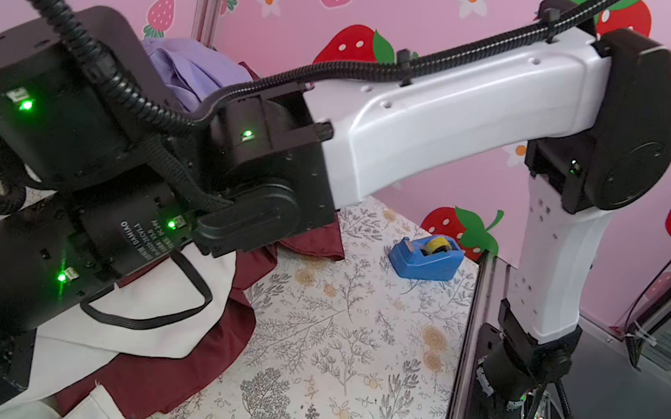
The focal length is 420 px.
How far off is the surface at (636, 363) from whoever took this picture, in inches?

27.3 in

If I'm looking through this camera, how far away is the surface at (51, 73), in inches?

6.2 in

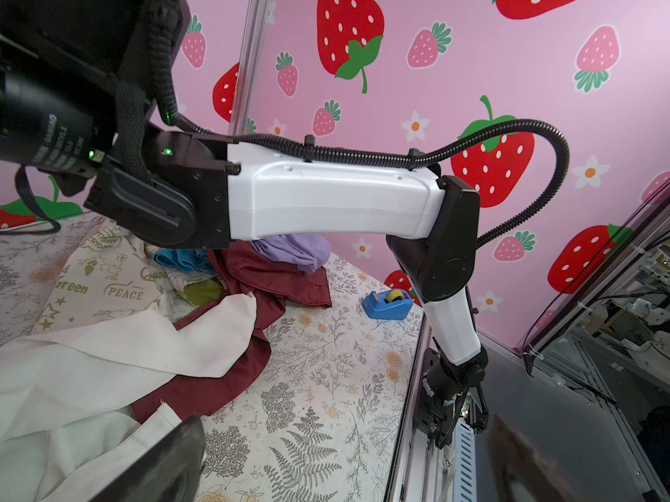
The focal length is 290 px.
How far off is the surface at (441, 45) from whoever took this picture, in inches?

23.7 in

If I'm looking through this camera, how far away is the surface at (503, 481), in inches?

2.8 in

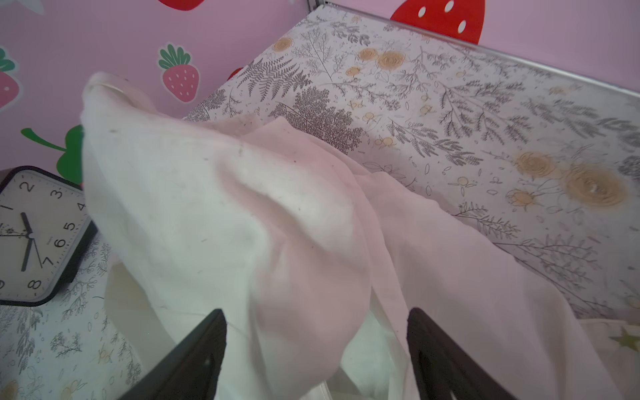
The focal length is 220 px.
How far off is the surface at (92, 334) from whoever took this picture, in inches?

10.1 in

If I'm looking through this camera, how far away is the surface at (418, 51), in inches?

12.8 in

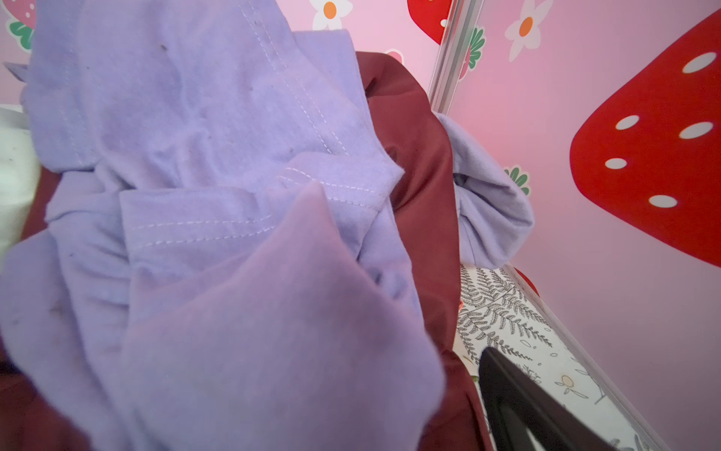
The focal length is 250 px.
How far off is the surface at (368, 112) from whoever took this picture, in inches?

5.5 in

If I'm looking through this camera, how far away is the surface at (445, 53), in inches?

16.8 in

